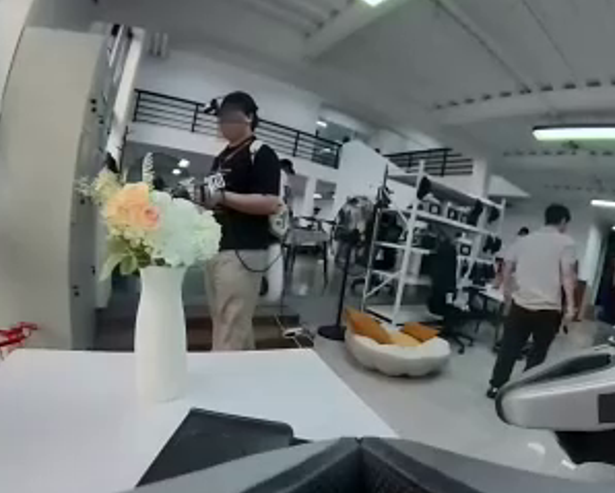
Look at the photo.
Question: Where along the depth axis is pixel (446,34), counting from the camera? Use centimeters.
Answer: Pixel (446,34) sits about 230.6 centimeters away.

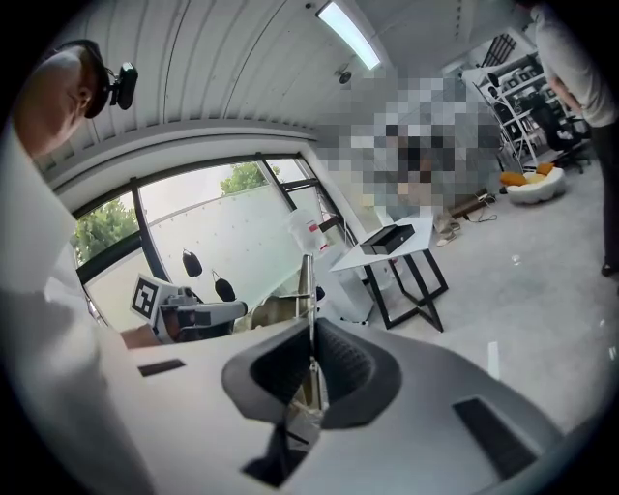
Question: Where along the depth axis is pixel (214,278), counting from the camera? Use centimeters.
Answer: Pixel (214,278) sits about 127.4 centimeters away.

